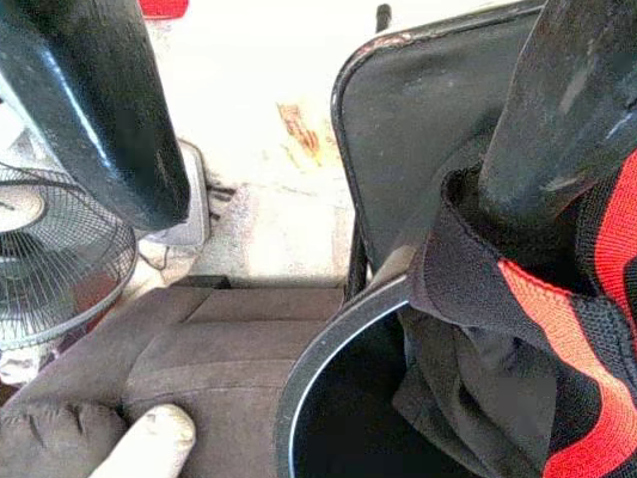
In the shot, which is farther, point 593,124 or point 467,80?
point 467,80

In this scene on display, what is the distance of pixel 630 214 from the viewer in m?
0.09

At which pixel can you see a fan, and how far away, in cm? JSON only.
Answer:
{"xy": [26, 257], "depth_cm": 65.7}

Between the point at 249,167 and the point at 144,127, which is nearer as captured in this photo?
the point at 144,127

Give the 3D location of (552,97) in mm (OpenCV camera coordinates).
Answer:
(32, -19, 65)

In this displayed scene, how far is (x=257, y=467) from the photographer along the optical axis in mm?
631

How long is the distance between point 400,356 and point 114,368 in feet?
1.84

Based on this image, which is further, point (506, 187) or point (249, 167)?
point (249, 167)

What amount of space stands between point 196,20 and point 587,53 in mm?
860

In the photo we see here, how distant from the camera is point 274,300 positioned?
0.84 metres

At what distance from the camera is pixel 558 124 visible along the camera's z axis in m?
0.07

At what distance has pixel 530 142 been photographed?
72 millimetres

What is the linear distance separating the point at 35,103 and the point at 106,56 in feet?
0.04

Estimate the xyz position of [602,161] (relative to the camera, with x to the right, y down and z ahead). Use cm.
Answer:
(3.9, -1.1, 6.5)

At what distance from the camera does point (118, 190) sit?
78 millimetres

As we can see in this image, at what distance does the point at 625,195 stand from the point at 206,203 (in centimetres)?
87.6

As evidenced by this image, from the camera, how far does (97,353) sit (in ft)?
2.58

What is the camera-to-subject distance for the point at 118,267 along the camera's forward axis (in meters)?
0.70
